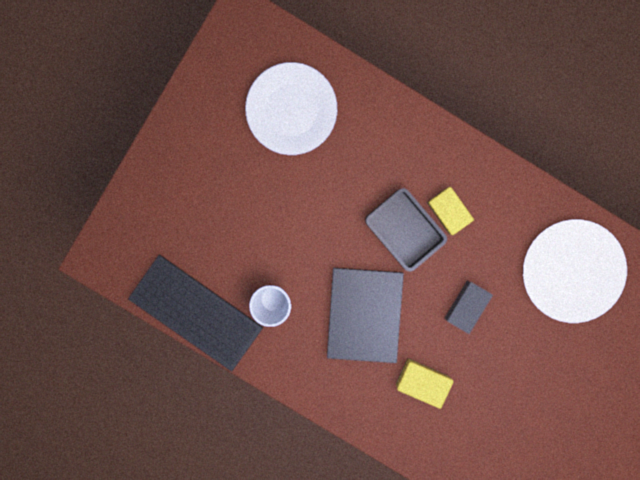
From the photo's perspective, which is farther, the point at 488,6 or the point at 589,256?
the point at 488,6

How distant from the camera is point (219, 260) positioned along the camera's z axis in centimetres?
142.6

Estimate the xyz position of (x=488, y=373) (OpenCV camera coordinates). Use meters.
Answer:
(0.404, 0.320, 1.442)

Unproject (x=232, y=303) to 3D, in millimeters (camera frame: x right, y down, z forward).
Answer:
(-208, 151, 1431)

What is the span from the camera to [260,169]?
4.640 feet

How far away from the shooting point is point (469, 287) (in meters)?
1.39

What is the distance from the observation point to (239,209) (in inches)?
55.88

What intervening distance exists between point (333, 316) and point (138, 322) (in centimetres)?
95.8

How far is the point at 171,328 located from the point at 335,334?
0.39 m

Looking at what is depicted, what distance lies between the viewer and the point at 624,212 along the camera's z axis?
2074 mm

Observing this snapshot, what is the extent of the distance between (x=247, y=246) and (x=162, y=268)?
0.674ft

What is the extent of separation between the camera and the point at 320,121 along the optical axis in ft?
4.59

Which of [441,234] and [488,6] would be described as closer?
[441,234]

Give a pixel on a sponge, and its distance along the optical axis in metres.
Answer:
(450, 211), 1.387 metres

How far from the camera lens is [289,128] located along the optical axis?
140.5 centimetres

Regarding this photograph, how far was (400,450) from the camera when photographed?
4.763 feet

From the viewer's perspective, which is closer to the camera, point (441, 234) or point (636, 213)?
point (441, 234)

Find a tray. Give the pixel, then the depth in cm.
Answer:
[405,229], 141.9 cm

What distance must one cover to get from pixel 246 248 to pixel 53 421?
119.7cm
